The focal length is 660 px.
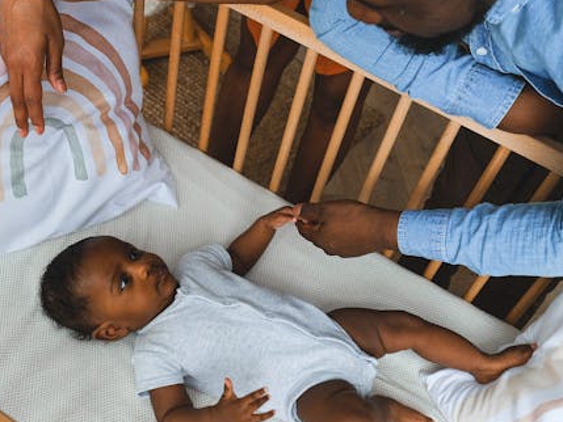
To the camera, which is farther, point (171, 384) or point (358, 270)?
point (358, 270)

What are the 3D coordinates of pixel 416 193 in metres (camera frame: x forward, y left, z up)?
(1.17, -0.24, 0.03)

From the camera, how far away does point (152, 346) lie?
3.32ft

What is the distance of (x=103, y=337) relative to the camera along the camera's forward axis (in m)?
1.05

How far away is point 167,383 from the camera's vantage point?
0.97 meters

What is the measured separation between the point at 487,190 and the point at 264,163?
31.0 inches

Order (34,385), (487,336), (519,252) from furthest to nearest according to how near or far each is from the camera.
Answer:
(487,336) → (34,385) → (519,252)

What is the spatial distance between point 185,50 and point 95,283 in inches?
50.0

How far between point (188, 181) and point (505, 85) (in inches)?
25.2

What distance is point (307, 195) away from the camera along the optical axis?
164cm

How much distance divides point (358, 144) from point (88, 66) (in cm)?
106

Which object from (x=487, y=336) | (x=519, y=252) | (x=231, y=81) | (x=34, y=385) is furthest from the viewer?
(x=231, y=81)

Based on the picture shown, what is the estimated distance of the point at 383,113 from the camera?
6.94 ft

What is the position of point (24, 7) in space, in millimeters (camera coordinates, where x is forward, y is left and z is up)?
(909, 350, 277)

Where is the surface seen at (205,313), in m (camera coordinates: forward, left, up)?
(1.05, 0.12, -0.16)

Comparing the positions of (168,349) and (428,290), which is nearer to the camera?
(168,349)

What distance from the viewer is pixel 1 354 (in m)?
1.00

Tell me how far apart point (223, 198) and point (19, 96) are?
1.43 ft

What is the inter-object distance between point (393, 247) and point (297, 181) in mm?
711

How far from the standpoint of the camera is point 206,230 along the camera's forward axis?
1.24 m

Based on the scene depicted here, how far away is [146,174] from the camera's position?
1216 millimetres

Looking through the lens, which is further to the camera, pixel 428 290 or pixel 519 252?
pixel 428 290

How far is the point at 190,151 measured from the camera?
133cm
